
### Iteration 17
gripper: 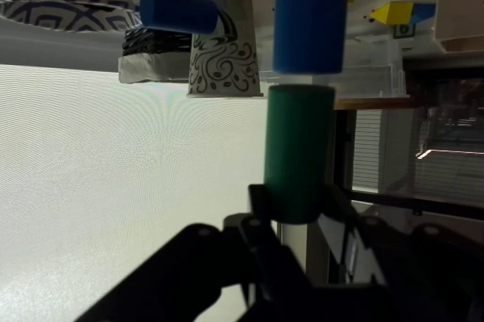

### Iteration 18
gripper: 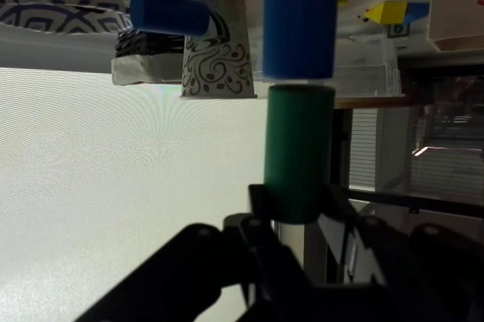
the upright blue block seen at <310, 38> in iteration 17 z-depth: 0.133 metres.
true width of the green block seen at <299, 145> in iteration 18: 0.028 metres.
